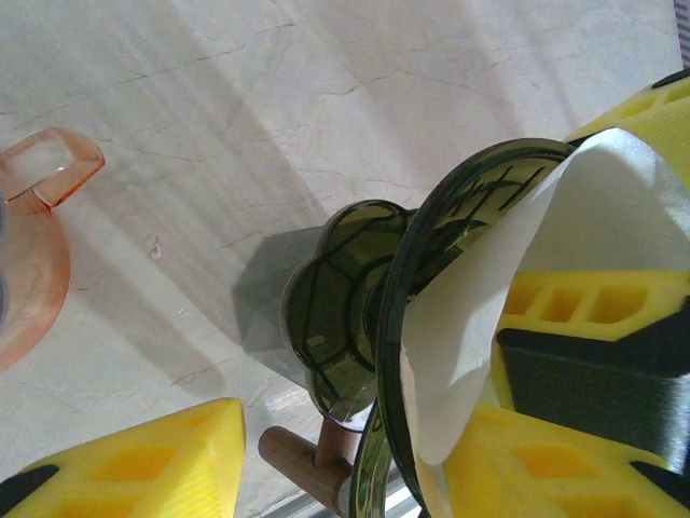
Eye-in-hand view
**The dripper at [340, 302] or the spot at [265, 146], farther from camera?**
the spot at [265, 146]

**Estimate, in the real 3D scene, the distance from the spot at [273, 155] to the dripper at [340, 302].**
about 12.9 centimeters

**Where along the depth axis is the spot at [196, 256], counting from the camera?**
about 23.3 centimeters

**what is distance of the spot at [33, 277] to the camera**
about 19.8 centimeters

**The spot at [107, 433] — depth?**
about 21.2 centimeters

